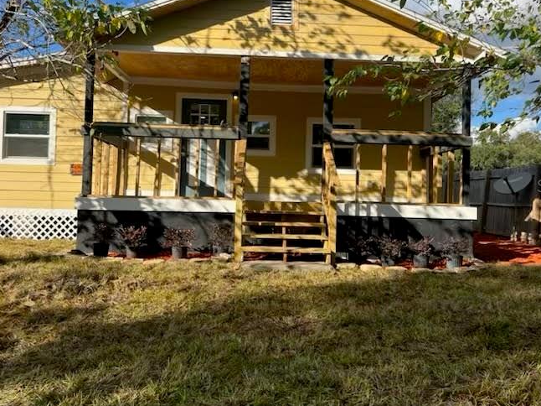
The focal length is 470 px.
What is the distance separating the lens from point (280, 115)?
9.68 metres

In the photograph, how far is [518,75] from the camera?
3.53m

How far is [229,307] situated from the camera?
4.72 m

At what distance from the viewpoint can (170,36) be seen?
7.49 metres

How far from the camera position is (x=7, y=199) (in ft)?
31.2

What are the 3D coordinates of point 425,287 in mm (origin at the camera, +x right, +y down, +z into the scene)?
(1872, 1011, 5648)

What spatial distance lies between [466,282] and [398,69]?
3.15 meters

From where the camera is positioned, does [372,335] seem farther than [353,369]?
Yes

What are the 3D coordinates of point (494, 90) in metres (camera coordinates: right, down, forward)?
(1.95, -0.98, 4.00)

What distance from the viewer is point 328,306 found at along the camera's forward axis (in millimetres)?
4761

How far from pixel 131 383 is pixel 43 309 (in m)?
2.05

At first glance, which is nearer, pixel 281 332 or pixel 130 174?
pixel 281 332

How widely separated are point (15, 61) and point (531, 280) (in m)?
7.82

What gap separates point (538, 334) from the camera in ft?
12.7

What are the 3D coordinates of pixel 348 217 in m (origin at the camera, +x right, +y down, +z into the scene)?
(1.26, 0.23, 7.54)

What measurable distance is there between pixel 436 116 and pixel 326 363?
21.8 m

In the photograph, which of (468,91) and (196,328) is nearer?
(196,328)

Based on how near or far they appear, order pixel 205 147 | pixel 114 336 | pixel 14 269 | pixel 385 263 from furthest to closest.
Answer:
1. pixel 205 147
2. pixel 385 263
3. pixel 14 269
4. pixel 114 336

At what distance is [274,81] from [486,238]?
6474 millimetres

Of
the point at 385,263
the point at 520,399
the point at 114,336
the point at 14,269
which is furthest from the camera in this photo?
the point at 385,263

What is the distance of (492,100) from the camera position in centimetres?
420

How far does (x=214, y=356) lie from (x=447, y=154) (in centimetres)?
738

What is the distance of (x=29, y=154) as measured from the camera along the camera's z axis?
9564 millimetres
